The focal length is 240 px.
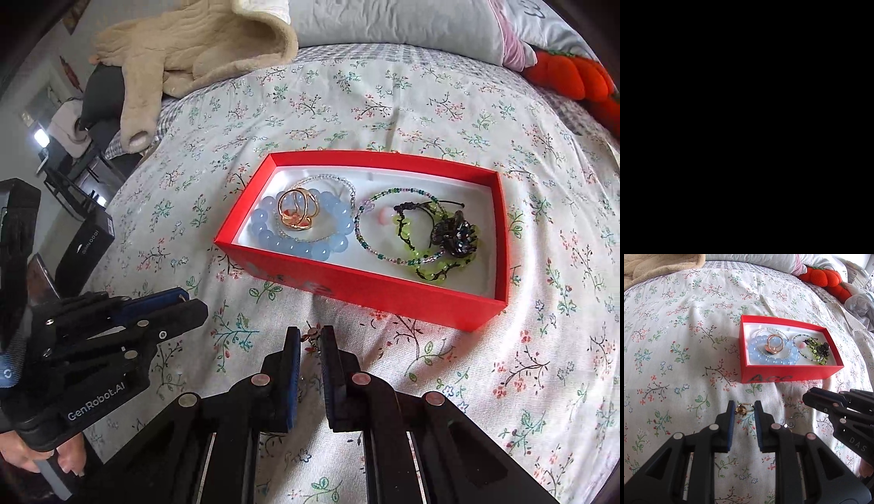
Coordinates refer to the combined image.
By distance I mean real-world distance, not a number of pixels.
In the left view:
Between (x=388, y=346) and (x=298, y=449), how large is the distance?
0.285 feet

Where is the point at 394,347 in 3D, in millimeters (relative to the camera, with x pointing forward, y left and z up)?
(136, -51, -46)

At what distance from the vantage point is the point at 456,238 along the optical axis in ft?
0.353

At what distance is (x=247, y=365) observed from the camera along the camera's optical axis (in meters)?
0.166

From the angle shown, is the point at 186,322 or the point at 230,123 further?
the point at 230,123

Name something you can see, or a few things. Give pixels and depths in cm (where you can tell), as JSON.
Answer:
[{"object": "tiny earring", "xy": [312, 335], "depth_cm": 16.5}, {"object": "red box", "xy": [359, 285], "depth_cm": 12.4}, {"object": "thin bead strand", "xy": [378, 252]}, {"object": "gold wire ring", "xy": [297, 211]}, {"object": "beige fleece", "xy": [194, 50]}, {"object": "blue bead bracelet", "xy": [300, 234]}]

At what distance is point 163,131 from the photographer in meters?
0.527

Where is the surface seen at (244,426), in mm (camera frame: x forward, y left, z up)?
(61, 21, -48)

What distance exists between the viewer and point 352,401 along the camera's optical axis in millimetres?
67

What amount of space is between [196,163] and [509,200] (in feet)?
1.311

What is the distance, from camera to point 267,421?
7.0 cm

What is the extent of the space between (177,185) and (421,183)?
0.315 metres

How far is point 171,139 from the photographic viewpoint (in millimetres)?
452

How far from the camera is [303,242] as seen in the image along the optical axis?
5.94 inches

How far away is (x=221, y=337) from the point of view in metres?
0.179

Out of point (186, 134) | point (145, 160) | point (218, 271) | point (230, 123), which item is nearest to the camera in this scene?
point (218, 271)

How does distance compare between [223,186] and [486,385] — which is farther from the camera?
[223,186]

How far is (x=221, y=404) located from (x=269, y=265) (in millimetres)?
97
